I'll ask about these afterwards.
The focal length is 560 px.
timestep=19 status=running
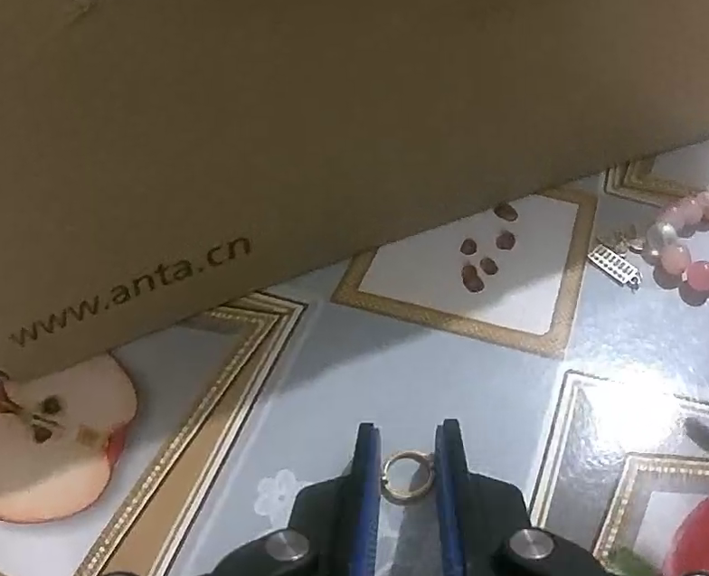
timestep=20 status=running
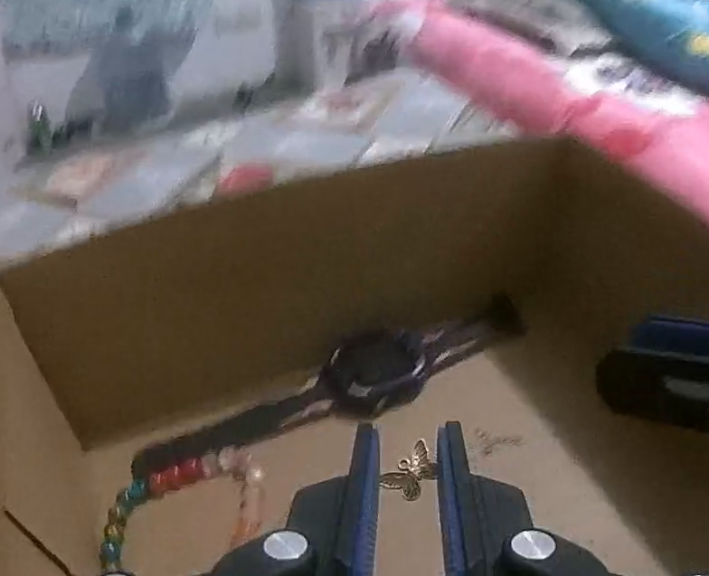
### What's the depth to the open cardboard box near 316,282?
26.9 cm

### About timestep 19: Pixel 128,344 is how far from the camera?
16.0 cm

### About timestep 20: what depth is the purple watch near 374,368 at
28.4 cm

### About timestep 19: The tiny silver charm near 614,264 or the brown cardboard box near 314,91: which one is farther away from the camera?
the tiny silver charm

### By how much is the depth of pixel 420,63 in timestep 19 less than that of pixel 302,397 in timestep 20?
16.3 cm

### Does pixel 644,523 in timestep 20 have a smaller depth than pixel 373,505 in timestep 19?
no

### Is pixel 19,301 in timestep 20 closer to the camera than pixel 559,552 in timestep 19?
no

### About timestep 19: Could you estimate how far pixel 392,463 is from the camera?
12.9 cm

